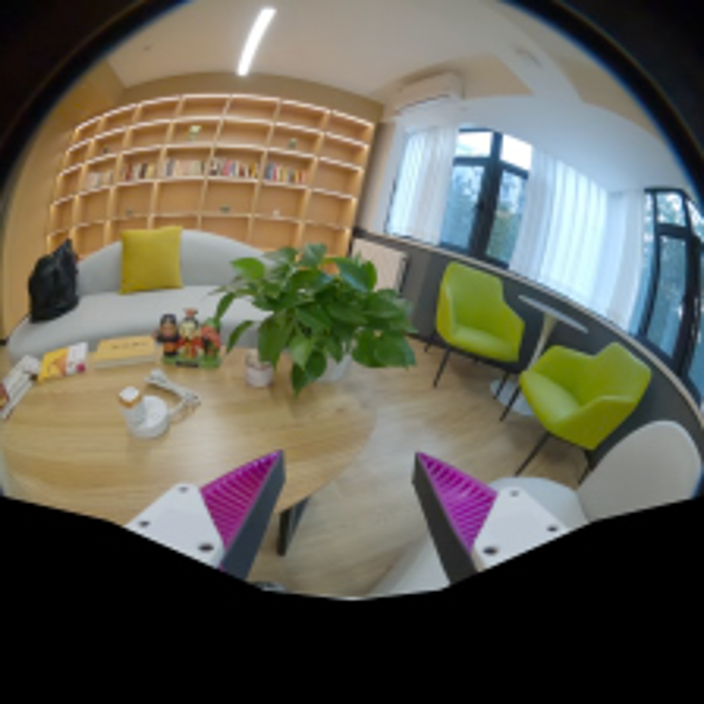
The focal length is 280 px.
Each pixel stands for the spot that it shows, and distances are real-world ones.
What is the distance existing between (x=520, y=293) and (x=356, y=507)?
2198 millimetres

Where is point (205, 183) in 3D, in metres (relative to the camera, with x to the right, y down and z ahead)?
(-1.473, -1.680, 2.077)

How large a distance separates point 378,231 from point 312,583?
10.457 ft

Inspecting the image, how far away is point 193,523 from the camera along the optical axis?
7.0 centimetres

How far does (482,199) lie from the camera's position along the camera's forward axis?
233.3cm

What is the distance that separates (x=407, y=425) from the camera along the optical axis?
54.15 inches

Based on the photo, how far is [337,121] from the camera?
2329mm

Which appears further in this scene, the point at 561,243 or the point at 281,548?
the point at 561,243

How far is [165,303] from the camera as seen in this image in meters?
1.055

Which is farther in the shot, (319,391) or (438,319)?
(438,319)

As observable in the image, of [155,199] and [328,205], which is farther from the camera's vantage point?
[328,205]

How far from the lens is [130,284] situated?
108.4 cm

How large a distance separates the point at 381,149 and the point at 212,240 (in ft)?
7.997

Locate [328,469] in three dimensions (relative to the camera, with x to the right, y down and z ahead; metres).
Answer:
(-0.043, 0.211, 0.457)

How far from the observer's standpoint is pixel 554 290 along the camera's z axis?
6.741 feet

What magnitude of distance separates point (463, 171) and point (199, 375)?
3155mm

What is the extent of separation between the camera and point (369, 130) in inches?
95.99

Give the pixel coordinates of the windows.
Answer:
(504, 196)

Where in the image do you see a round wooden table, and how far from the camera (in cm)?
(315,441), 51.5 cm
